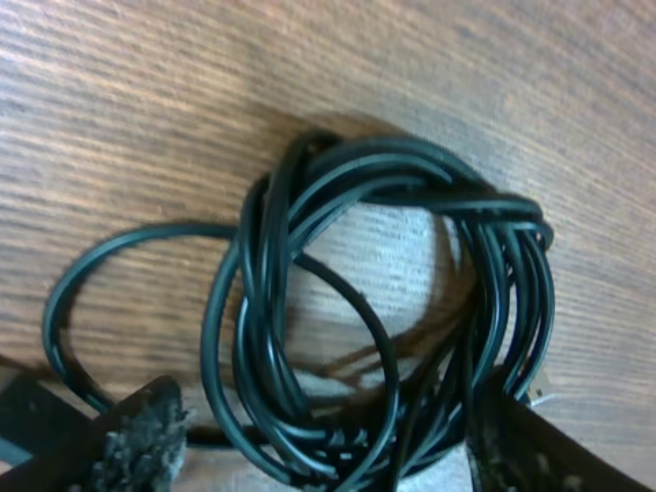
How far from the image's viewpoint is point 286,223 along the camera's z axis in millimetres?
98

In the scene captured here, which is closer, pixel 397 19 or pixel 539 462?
pixel 539 462

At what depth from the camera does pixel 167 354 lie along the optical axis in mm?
111

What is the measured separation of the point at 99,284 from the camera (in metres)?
0.100

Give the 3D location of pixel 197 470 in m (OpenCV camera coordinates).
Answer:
(-0.037, 0.064, 0.126)

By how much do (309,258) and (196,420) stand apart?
0.055 metres

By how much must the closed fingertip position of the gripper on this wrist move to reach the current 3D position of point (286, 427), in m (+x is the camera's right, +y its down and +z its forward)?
(-0.010, 0.012, 0.017)

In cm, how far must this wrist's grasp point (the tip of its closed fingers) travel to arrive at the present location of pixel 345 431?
3.1

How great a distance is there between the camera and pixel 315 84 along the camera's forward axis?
0.338ft

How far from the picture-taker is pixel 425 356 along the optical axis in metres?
0.144

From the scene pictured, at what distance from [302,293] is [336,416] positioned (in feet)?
0.146

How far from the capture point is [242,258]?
97 mm

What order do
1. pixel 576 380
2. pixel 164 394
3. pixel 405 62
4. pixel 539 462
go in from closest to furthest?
pixel 539 462 < pixel 164 394 < pixel 405 62 < pixel 576 380

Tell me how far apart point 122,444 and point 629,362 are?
0.206 m

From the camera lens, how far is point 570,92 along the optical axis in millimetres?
131

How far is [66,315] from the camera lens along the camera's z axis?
9.9cm

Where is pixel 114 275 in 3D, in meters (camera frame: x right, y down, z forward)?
(-0.048, 0.007, 0.100)

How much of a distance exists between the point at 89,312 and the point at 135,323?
0.034 ft

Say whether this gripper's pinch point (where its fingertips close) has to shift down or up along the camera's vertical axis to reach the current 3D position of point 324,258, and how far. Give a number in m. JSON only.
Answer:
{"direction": "up", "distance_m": 0.031}

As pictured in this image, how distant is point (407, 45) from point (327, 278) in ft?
0.201

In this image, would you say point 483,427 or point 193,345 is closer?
point 483,427

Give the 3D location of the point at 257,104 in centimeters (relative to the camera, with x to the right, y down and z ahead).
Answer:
(-1.6, -3.2, 10.0)

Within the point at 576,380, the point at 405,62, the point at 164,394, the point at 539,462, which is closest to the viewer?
the point at 539,462

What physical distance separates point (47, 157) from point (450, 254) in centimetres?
10.6

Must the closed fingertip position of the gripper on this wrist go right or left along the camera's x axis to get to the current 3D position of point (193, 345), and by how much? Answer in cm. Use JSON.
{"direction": "left", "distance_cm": 3.4}

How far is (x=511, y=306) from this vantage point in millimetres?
148

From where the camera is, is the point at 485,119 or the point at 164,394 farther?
the point at 485,119
